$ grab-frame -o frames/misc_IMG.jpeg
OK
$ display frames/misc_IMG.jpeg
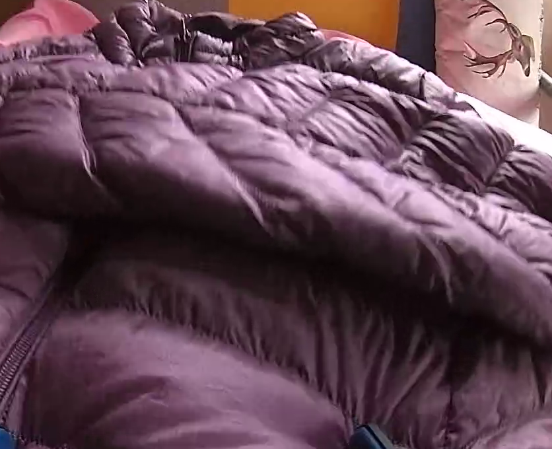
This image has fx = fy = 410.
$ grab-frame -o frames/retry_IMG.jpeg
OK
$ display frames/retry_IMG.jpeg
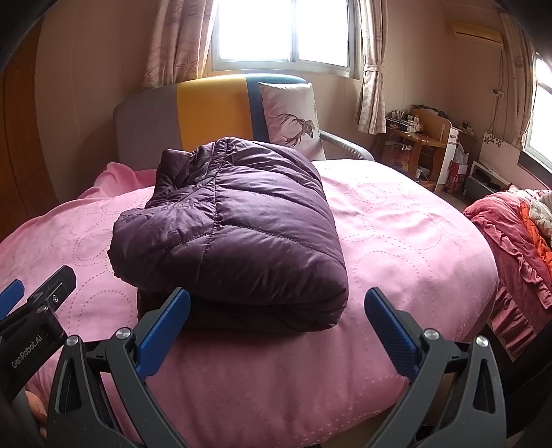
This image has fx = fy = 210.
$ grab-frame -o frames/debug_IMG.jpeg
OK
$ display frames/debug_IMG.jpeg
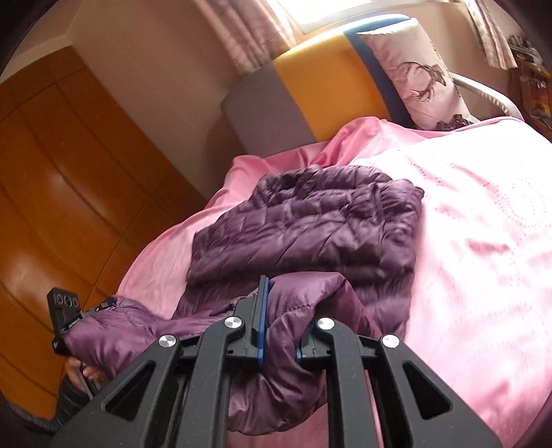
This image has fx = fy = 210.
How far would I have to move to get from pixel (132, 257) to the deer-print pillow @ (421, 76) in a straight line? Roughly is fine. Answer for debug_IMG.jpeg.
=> 183 cm
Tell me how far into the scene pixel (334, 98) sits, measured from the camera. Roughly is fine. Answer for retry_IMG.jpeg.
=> 148 cm
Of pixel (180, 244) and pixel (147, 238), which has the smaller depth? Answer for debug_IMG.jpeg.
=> Pixel (180, 244)
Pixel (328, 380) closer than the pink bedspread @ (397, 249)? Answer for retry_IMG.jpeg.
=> Yes
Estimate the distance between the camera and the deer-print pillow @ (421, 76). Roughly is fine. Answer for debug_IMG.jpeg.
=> 52 cm
